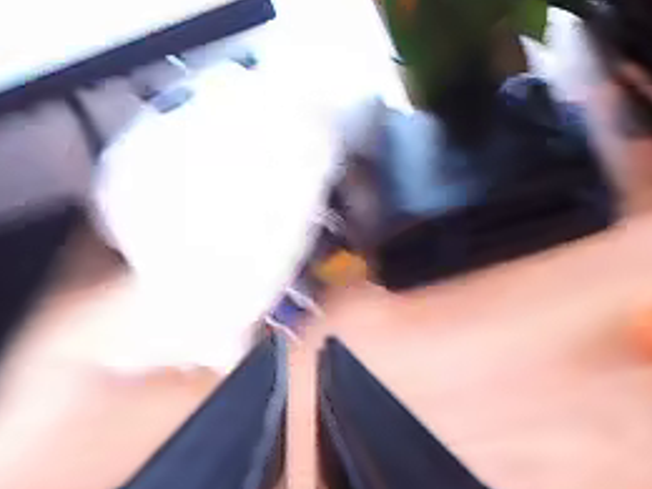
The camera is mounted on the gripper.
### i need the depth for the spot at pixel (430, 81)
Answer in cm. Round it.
51

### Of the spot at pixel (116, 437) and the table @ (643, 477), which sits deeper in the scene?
spot at pixel (116, 437)

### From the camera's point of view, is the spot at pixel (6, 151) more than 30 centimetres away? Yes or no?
yes

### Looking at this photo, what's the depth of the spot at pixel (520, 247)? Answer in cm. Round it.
43

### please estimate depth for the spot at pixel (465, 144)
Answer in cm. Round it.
47

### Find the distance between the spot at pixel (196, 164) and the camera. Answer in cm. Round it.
48

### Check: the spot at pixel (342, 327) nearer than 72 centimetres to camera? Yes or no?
yes

